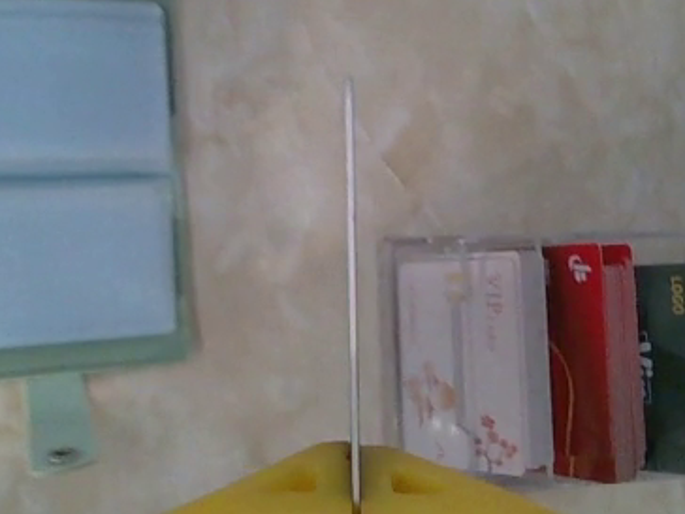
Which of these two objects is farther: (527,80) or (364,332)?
(527,80)

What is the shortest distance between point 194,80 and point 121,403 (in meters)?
0.136

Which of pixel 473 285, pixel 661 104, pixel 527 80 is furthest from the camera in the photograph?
pixel 661 104

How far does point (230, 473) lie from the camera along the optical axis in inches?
12.21

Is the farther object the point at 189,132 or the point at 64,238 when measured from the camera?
the point at 189,132

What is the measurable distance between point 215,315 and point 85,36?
0.403ft

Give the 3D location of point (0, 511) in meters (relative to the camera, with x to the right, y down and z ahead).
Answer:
(-0.127, 0.094, 0.280)

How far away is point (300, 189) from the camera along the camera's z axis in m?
0.326

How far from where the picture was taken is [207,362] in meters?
0.309

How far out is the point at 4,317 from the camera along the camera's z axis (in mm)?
270

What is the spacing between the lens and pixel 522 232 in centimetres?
36.4

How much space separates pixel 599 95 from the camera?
0.384 m

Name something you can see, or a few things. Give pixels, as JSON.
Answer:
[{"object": "clear tray", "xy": [554, 358]}]

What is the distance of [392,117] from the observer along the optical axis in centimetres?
34.2

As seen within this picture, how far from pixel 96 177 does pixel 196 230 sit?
0.153 ft

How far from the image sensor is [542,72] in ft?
1.224

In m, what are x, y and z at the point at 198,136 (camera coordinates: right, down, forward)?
(-0.061, -0.051, 0.311)

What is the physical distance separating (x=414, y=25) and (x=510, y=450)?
0.197m
